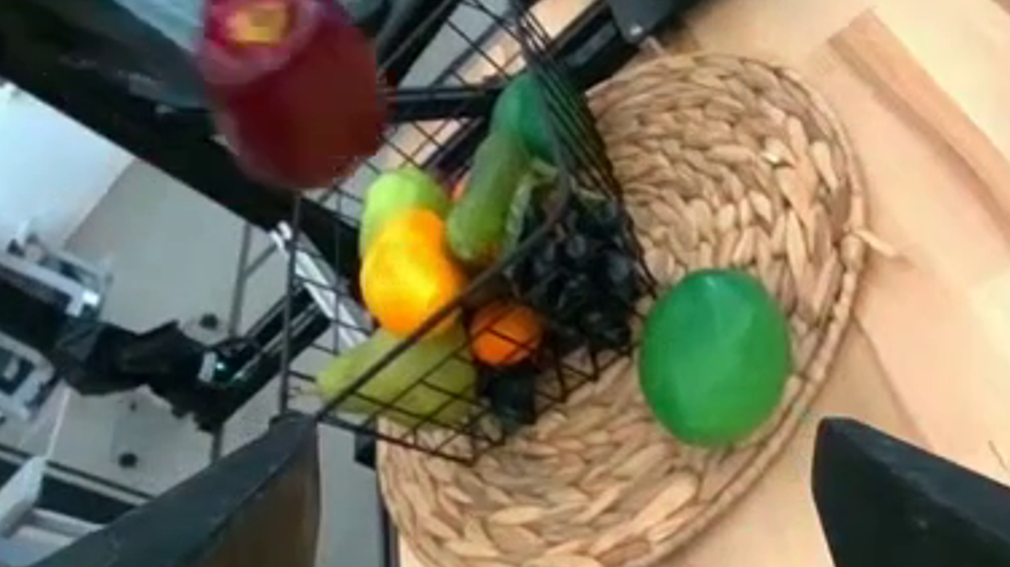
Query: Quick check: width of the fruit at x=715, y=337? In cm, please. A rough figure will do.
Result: It measures about 7 centimeters.
